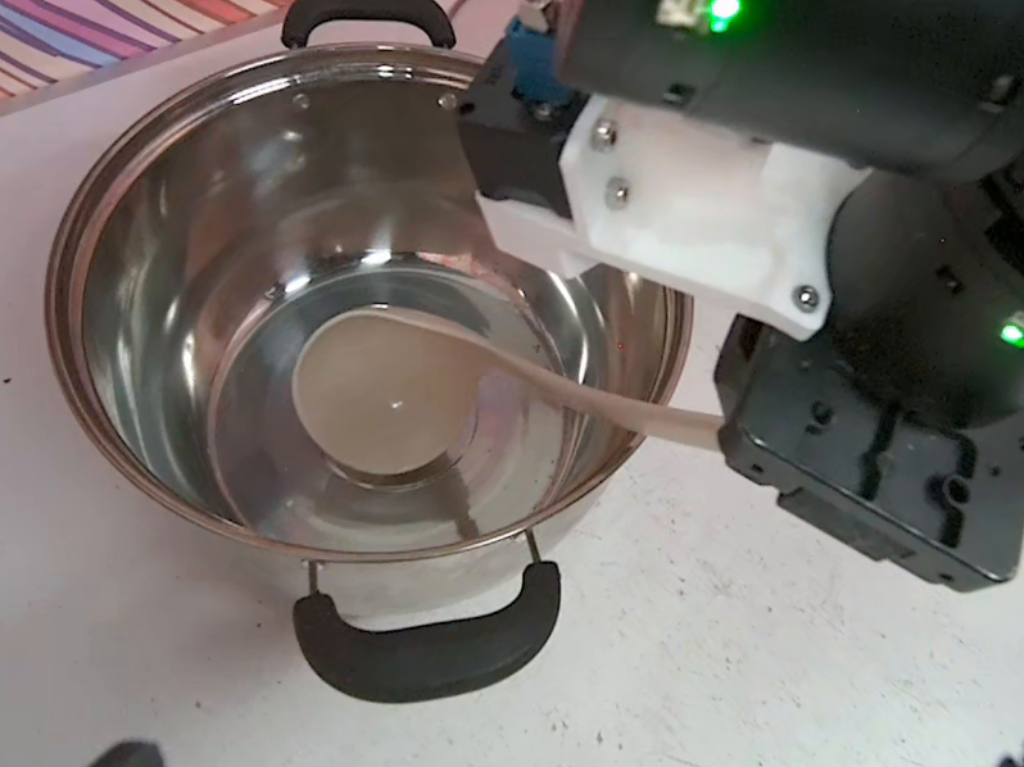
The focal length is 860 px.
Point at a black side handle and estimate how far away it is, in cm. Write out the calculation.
Pixel: (448, 658)
Edge pixels: (298, 640), (553, 625)
Apparent span = sqrt((553 - 298)**2 + (640 - 625)**2) = 255 px
Real span ~ 8.0 cm
Depth = focal length * real span / apparent span = 860 * 8.0 / 255 = 27.0 cm
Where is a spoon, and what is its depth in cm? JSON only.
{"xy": [389, 370], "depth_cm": 46.4}
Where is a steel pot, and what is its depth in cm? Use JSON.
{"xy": [286, 204], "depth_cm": 43.6}
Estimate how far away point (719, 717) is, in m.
0.389
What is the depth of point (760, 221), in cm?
19.3
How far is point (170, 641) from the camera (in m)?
0.369
